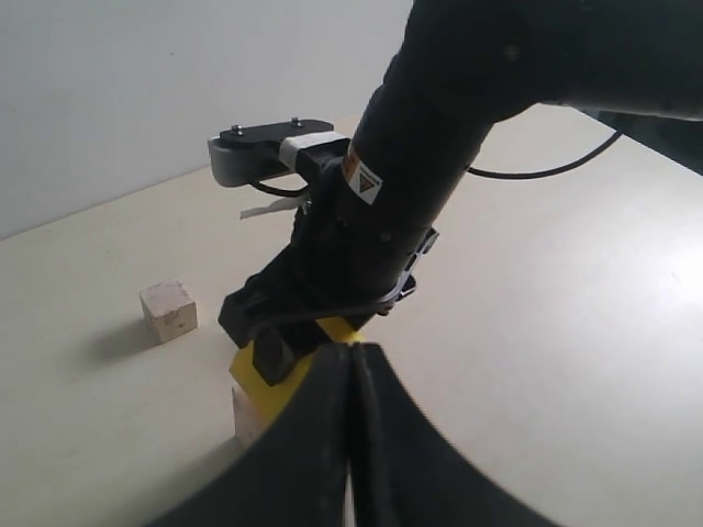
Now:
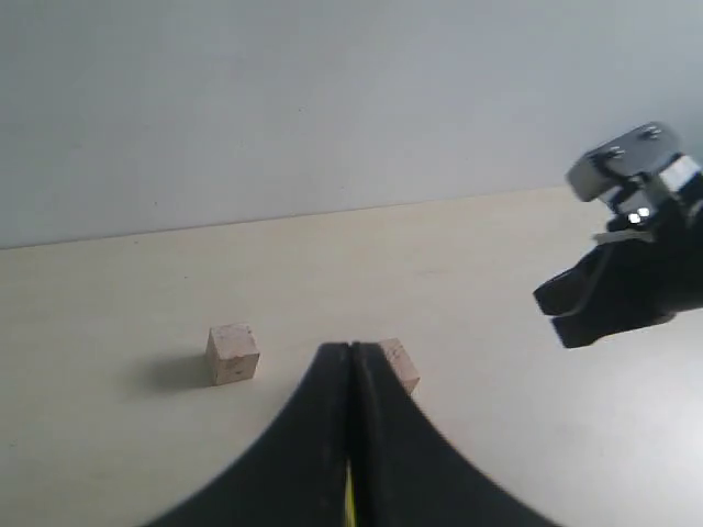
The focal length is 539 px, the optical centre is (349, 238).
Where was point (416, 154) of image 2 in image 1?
[316, 73]
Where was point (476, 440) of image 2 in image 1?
[423, 328]
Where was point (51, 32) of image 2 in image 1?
out of view
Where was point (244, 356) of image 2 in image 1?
[179, 308]
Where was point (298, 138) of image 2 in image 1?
[185, 85]
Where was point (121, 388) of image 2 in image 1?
[67, 369]
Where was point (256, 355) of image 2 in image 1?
[191, 304]
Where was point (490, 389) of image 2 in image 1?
[430, 279]
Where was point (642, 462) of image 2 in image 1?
[581, 308]
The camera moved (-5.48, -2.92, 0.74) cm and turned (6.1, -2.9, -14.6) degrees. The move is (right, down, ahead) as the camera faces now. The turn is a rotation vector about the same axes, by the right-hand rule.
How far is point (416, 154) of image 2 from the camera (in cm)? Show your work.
Same point in image 1: (316, 73)
Lens distortion: small
With the camera's turn undone = (316, 73) rotated by (-6.1, 2.9, 14.6) degrees = (378, 134)
Parallax in x = 378 - 416 = -38 px
Pixels from centre = 378 - 349 = 29 px
Depth = (focal length * move right - pixels from centre * move ahead) / parallax = (539 * (-5.48) - 29 * 0.74) / (-38) = (-2953.72 - 21.46) / (-38) = -2975.18 / (-38) = 78.3 cm
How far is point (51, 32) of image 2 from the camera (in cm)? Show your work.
Same point in image 1: out of view, so can't triangulate
Depth by eye ~ 46.3 cm
